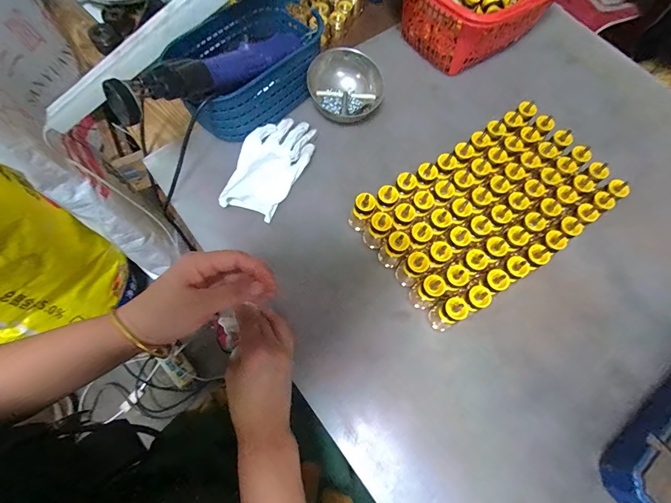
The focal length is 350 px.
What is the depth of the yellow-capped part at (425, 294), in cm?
41.6
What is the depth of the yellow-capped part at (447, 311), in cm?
40.1
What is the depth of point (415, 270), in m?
0.41
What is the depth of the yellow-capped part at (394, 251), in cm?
42.6
